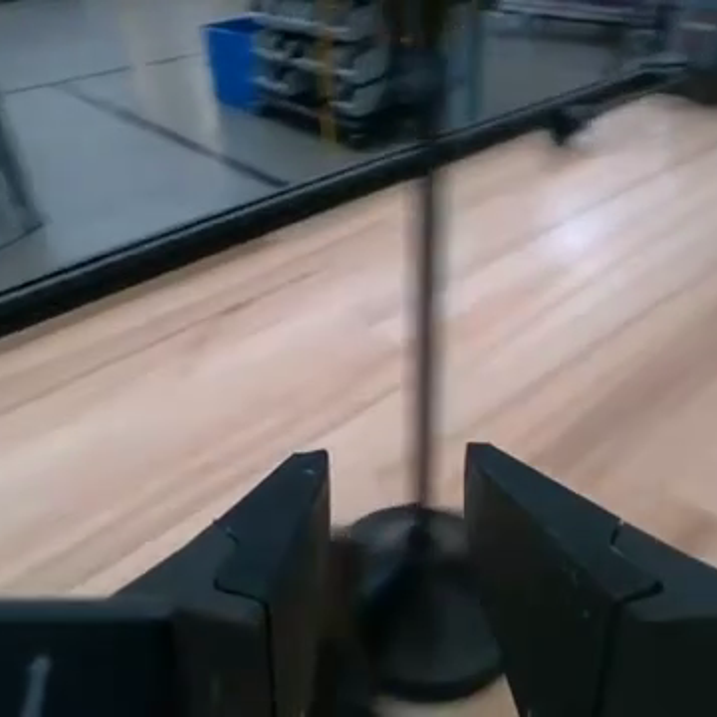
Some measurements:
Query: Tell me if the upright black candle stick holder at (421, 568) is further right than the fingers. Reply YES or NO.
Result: YES
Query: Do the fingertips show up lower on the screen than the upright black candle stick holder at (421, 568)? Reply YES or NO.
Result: NO.
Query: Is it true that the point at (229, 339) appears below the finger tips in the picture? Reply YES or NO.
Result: NO.
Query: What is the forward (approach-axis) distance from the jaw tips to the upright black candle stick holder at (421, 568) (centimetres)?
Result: The upright black candle stick holder at (421, 568): 7.9 cm.
